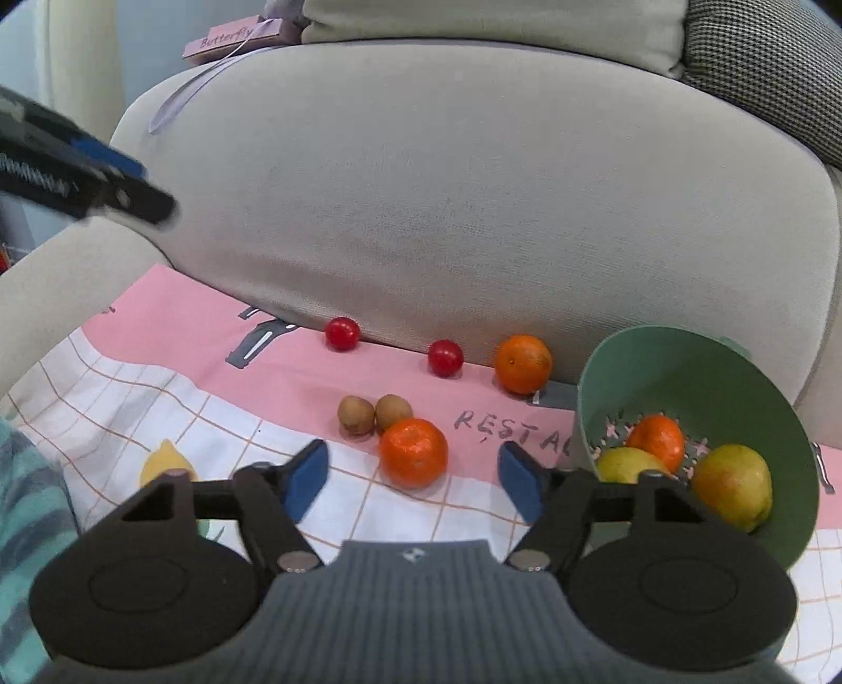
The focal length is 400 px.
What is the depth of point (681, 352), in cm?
24.7
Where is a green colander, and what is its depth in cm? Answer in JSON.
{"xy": [685, 376], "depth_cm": 25.4}
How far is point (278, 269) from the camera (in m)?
0.353
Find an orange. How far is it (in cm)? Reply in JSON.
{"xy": [413, 447], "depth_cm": 23.0}
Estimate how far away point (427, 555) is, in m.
0.060
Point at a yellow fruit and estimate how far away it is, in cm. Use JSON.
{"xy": [732, 481], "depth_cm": 19.1}
